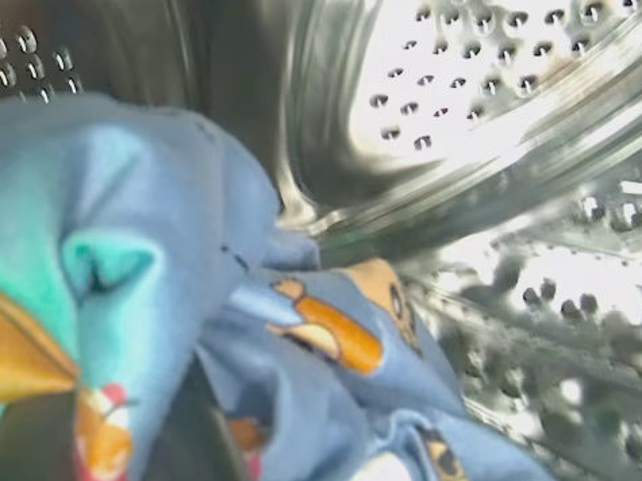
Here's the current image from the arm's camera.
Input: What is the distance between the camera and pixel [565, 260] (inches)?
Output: Somewhere near 12.9 in.
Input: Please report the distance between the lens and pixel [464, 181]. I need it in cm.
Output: 35.5 cm or so.
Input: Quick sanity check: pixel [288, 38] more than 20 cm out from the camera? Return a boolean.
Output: True
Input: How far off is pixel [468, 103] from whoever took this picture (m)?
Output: The depth is 0.335 m.
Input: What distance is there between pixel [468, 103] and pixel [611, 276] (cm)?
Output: Just about 9.4 cm.
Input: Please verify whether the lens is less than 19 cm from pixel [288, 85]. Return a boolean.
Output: False
